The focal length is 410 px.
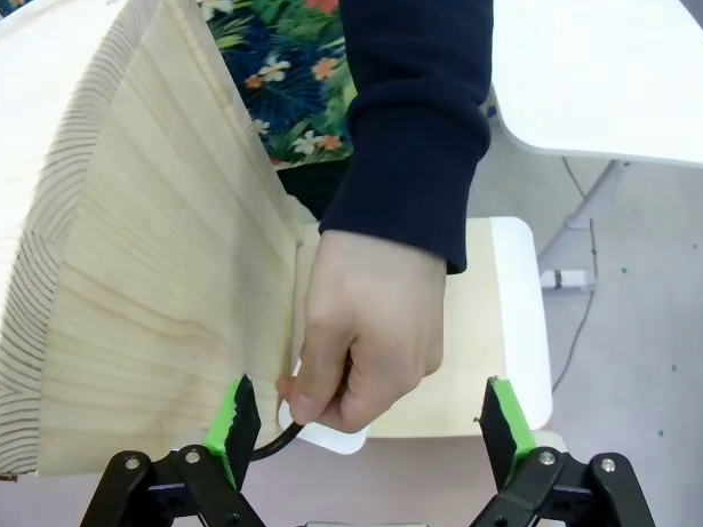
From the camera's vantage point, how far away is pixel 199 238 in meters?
0.19

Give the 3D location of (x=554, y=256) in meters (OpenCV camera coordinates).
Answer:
(0.554, -0.021, 1.032)

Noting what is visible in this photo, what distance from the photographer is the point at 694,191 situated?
1.35m

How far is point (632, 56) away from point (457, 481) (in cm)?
72.2

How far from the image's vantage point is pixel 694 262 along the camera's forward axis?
1.24 m

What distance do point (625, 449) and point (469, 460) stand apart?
112.9cm

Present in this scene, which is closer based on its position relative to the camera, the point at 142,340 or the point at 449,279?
the point at 142,340

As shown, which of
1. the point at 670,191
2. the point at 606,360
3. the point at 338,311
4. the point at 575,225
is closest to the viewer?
the point at 338,311

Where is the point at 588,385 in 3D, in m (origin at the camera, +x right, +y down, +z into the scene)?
(0.766, 0.392, 1.142)

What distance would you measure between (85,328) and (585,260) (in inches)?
59.15

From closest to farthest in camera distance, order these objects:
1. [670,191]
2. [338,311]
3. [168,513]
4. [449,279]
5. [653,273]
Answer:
[168,513] < [338,311] < [449,279] < [653,273] < [670,191]

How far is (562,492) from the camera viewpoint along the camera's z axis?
8.0cm

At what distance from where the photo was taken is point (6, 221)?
81mm

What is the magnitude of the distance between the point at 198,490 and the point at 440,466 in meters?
0.33

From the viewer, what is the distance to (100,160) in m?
0.11

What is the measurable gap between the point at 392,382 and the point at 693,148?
2.050 feet

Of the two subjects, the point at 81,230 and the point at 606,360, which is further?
the point at 606,360

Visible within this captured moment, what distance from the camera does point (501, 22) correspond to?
0.58 metres

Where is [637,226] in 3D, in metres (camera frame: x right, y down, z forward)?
(1.103, -0.148, 1.323)

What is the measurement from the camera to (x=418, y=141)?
0.20 m

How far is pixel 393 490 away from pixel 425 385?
0.378ft

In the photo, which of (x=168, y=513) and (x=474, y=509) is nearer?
(x=168, y=513)

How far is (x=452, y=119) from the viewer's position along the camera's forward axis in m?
0.20
